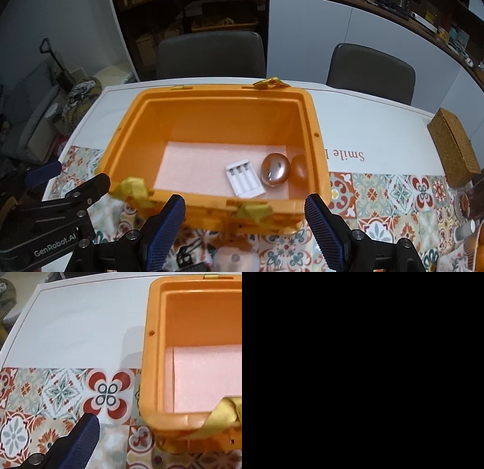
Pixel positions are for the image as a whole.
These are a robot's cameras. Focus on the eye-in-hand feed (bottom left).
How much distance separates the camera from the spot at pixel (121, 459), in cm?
30.4 cm.

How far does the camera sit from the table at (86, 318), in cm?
Looks like 47.6 cm.

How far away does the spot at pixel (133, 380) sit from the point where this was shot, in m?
It's 0.365 m away.

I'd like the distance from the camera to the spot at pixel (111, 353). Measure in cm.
40.5 cm from the camera.

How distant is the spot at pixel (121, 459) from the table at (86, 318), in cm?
Looks like 30.8 cm.

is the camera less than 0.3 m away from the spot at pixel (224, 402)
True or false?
true

